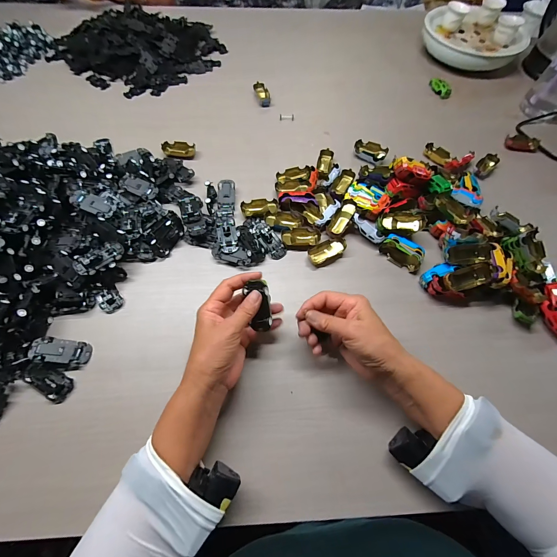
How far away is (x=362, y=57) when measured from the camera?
71.4 centimetres

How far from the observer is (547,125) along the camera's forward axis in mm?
622

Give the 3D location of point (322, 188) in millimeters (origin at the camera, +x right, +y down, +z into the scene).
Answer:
(80, -162, 498)

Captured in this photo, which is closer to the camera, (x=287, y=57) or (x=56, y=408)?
(x=56, y=408)

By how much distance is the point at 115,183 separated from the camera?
466mm

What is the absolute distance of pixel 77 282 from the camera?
383 mm

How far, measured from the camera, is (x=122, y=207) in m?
0.44

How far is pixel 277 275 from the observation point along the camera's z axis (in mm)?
437

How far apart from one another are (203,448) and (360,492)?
176 millimetres

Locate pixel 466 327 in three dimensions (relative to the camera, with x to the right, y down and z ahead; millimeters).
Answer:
(281, 73, 413)

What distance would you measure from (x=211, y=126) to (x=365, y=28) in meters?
0.55

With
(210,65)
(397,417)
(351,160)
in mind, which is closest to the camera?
(397,417)

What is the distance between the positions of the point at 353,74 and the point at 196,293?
0.67 m

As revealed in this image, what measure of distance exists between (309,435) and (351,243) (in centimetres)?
29.1

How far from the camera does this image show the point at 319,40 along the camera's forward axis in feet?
2.39

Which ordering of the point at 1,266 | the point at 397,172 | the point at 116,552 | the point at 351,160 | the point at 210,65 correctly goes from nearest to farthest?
the point at 116,552, the point at 1,266, the point at 397,172, the point at 351,160, the point at 210,65

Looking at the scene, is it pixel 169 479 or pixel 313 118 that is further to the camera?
pixel 313 118

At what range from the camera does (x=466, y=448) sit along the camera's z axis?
0.28 meters

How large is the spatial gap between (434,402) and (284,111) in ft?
2.00

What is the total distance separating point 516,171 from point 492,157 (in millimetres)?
57

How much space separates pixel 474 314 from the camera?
0.42 metres

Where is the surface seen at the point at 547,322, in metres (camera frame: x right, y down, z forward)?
(0.381, 0.062, 0.392)
